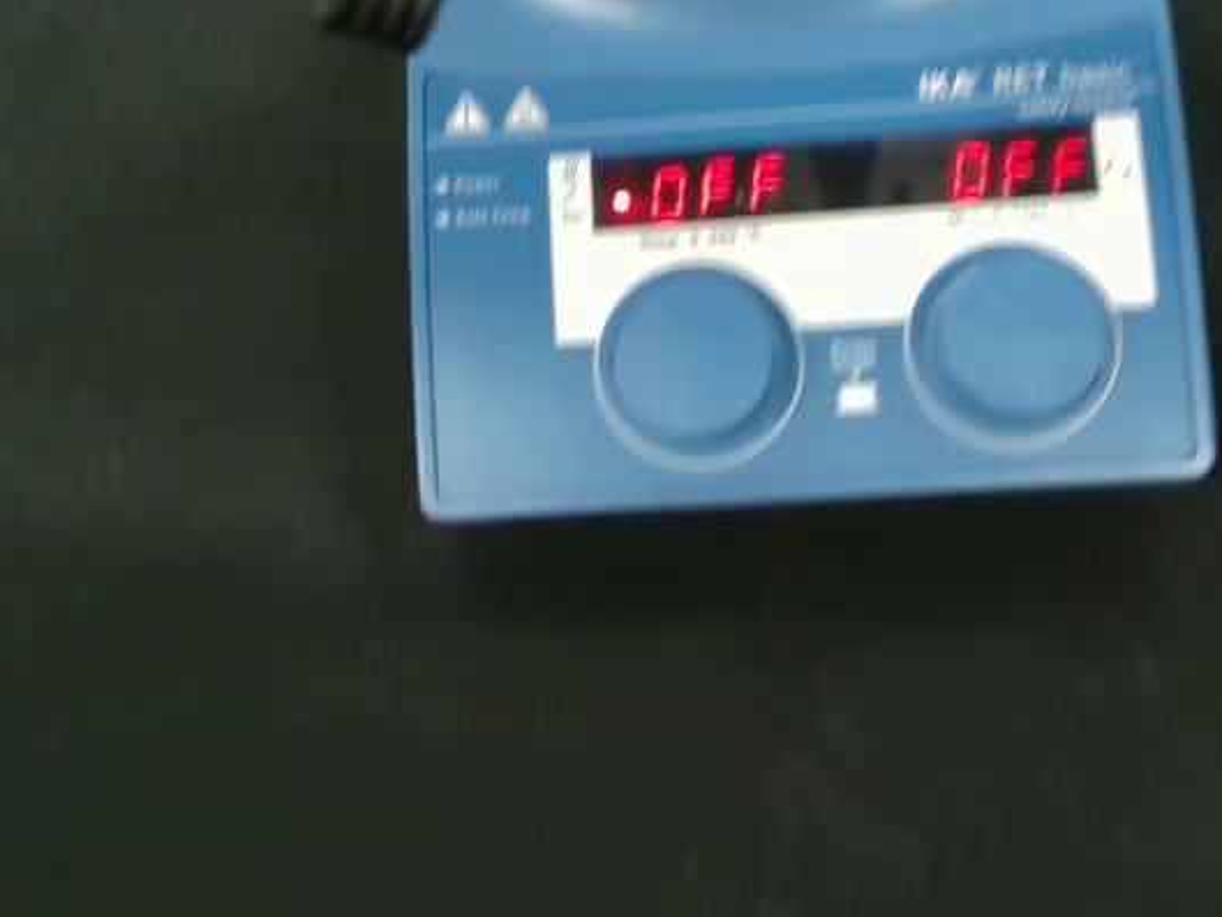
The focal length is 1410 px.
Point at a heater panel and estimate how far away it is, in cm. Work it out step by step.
Pixel: (805, 430)
Opposite edges: (411, 185), (1183, 141)
Size in pixels = √((1183 − 411)² + (185 − 141)²) = 773 px
Actual size ≈ 16.1 cm
Depth = focal length × actual size ÷ size in pixels = 1410 × 16.1 ÷ 773 = 29.4 cm
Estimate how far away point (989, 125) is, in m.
0.292
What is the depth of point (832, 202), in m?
0.290
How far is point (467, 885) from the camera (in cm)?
27.0
